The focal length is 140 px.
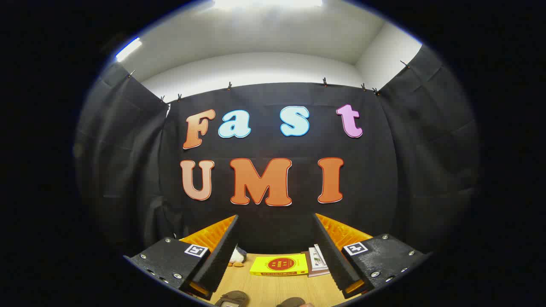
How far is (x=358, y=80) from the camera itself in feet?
3.906

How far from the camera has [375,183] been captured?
72.8 cm

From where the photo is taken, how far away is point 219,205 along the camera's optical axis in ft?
2.574

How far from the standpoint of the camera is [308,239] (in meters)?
0.687

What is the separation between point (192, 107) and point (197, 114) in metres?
0.163

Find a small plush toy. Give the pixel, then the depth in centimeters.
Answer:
[236, 257], 49.8 centimeters

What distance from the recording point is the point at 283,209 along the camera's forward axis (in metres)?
0.745

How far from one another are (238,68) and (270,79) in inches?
19.40

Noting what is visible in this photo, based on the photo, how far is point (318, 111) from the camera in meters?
0.874

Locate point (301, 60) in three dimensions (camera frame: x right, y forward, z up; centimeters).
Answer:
(29.6, 126.8, 136.0)

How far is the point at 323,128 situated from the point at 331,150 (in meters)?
0.170

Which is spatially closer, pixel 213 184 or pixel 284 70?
pixel 213 184

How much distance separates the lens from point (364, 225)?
67.4 cm

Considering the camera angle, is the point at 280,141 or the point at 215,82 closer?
the point at 280,141

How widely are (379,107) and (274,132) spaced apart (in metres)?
0.907

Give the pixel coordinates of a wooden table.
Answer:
(277, 287)

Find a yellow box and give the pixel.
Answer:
[279, 265]

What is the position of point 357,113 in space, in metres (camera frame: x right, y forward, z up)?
(0.579, 0.843, 0.376)

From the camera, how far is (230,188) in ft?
2.624
